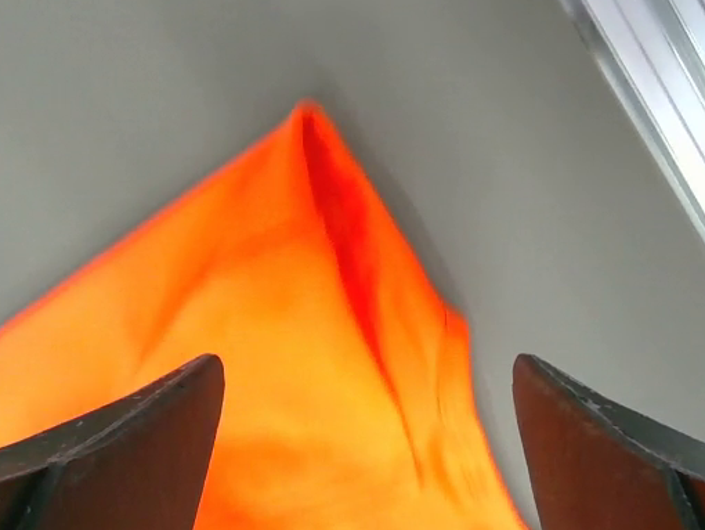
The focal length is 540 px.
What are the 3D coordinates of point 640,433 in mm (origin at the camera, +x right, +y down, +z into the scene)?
(49, 29, 87)

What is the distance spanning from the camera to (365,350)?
23.1 centimetres

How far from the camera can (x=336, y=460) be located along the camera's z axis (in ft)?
0.808

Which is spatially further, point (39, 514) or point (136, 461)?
point (136, 461)

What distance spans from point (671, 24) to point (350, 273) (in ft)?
0.499

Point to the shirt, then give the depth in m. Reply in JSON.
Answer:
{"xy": [257, 371], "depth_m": 0.238}

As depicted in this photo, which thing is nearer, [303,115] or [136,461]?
[136,461]

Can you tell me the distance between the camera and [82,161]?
0.234 metres

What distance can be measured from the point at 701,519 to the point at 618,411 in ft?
0.125

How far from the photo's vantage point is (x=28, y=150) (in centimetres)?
23.6

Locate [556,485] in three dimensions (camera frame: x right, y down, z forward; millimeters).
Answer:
(43, 47, 110)

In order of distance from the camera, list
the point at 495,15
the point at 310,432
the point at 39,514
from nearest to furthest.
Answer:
the point at 39,514, the point at 495,15, the point at 310,432

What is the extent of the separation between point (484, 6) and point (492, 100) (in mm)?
33

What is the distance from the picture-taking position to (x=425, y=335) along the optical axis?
227mm

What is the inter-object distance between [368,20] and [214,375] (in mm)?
143

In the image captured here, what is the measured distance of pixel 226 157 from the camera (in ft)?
0.735

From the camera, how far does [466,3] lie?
0.659ft

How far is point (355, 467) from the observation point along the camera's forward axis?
0.247 m
